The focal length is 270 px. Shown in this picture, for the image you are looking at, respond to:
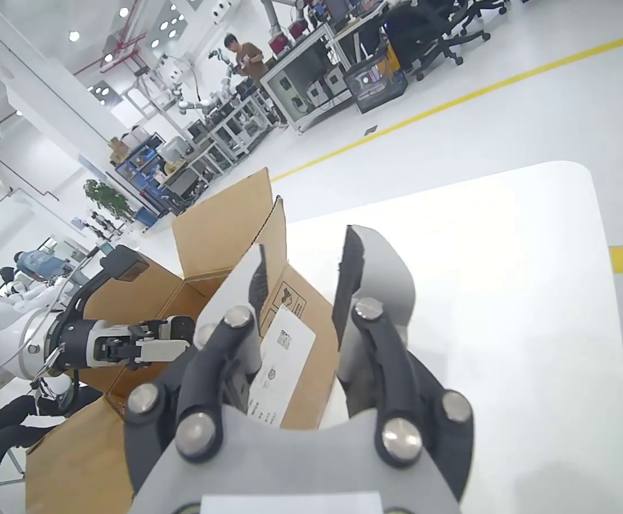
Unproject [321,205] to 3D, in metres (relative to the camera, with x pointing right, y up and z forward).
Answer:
(0.054, 0.389, 2.125)

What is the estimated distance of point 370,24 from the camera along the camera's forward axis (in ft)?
8.454

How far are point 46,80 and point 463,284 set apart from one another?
613.2 cm

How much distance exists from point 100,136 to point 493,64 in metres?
5.588

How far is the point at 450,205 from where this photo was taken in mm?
456

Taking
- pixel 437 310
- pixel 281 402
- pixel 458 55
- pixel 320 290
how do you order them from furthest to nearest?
pixel 458 55 > pixel 320 290 > pixel 437 310 > pixel 281 402

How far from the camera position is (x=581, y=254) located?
28.9 centimetres

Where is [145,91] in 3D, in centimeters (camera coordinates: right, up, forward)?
(-330.3, 325.1, 509.1)

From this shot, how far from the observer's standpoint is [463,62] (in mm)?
2216

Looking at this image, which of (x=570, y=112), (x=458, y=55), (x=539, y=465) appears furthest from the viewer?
(x=458, y=55)

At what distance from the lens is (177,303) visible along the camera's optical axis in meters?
0.444

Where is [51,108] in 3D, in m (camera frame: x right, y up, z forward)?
(-4.076, 2.316, 3.854)

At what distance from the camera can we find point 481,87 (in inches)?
70.90

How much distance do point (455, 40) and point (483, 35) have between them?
229 mm

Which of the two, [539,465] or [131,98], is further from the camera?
[131,98]

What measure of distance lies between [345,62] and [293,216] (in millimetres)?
1929

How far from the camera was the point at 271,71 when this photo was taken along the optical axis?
3.257 metres

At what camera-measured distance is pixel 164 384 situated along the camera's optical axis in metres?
0.069

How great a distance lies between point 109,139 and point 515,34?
18.847ft

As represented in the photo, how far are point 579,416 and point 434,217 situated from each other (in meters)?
0.317

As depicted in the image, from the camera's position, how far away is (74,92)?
406.3 cm

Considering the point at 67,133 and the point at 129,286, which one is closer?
the point at 129,286

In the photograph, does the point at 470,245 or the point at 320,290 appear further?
the point at 320,290
